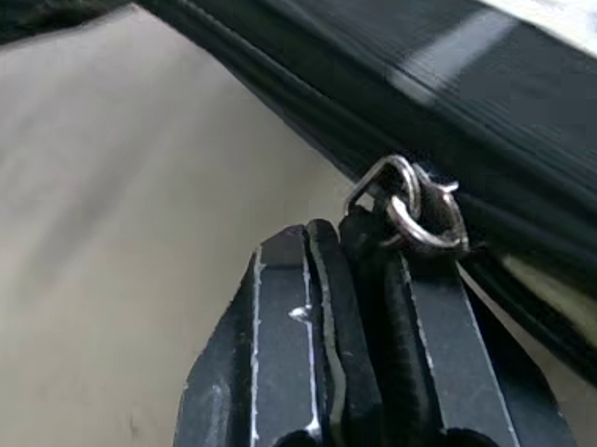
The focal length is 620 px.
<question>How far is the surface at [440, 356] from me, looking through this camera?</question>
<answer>2.6 inches</answer>
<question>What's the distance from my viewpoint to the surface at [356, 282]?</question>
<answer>3.2 inches</answer>
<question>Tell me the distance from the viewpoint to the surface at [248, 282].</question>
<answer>2.9 inches</answer>
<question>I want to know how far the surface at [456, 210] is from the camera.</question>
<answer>3.1 inches</answer>
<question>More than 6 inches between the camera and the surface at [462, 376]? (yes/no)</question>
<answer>no</answer>
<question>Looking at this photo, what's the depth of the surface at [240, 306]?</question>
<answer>2.8 inches</answer>
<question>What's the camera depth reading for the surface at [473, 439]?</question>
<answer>2.4 inches</answer>
